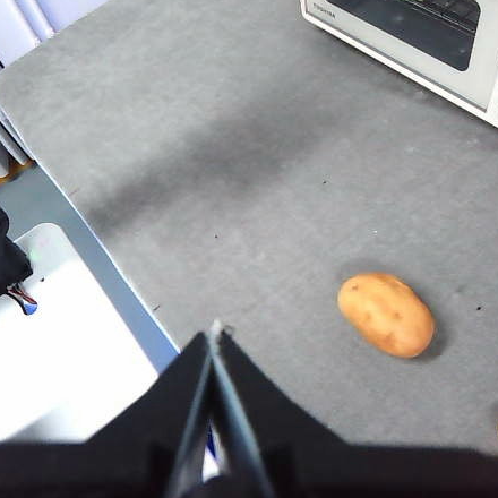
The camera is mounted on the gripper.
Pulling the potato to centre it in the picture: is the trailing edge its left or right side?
Right
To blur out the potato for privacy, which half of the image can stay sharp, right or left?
Left
